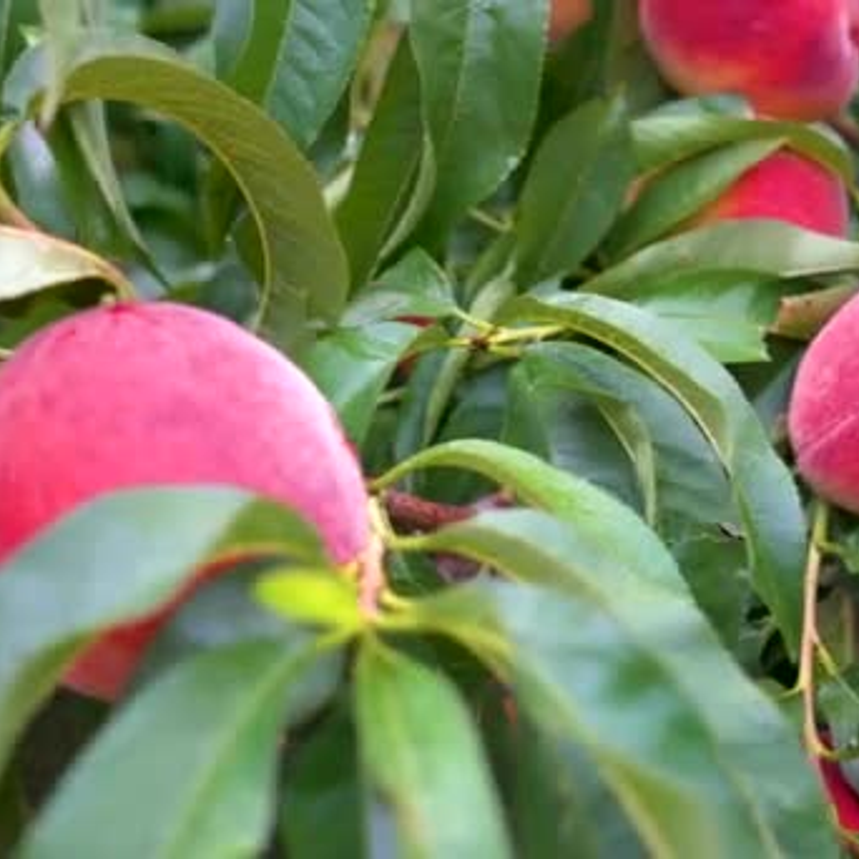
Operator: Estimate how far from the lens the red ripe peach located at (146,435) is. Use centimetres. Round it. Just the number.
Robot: 50
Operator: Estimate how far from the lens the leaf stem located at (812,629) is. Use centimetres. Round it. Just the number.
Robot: 66
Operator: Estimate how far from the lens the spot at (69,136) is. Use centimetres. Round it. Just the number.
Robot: 63
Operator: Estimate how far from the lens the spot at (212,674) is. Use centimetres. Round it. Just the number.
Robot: 46
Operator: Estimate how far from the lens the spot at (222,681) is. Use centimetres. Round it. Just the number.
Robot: 46
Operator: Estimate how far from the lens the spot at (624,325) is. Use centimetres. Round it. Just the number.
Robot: 60
